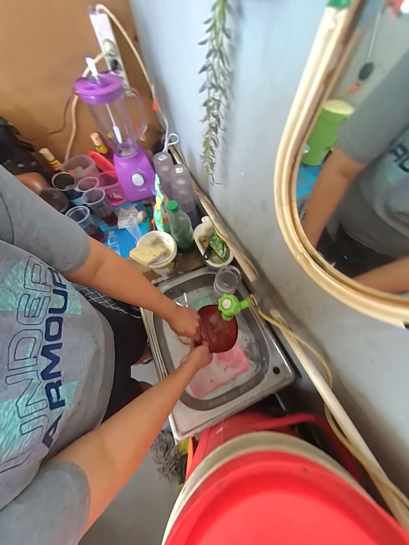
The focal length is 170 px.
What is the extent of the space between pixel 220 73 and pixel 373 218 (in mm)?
575

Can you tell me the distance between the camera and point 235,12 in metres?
0.242

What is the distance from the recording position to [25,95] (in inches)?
25.40

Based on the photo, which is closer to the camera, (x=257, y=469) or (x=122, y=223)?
(x=257, y=469)

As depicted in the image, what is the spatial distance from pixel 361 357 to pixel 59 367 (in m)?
0.480

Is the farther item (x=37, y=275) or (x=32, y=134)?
(x=32, y=134)

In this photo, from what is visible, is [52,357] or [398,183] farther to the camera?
[398,183]

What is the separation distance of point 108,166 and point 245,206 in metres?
0.773

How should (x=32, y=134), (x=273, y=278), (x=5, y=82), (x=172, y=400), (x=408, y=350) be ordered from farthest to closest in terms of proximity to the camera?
(x=32, y=134), (x=5, y=82), (x=273, y=278), (x=172, y=400), (x=408, y=350)

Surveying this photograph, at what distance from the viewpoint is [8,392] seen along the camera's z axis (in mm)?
182

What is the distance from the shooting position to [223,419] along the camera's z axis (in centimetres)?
50.2

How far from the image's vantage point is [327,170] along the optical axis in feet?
1.686

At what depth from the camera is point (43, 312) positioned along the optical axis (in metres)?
0.233

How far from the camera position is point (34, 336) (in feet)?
0.722

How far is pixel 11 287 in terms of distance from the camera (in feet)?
0.643

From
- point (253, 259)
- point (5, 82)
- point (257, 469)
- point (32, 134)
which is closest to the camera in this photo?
point (257, 469)

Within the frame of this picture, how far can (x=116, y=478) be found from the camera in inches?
10.45

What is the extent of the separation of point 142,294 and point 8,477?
0.311 m

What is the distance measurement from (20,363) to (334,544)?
17.92 inches

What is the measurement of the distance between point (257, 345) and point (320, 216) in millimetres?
518

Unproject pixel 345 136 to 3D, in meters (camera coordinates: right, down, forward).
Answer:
(0.371, -0.360, 0.459)

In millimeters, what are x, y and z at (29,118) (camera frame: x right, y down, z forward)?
(-687, -604, 681)

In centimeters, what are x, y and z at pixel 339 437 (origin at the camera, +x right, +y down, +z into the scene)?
(24.3, 29.6, 31.2)
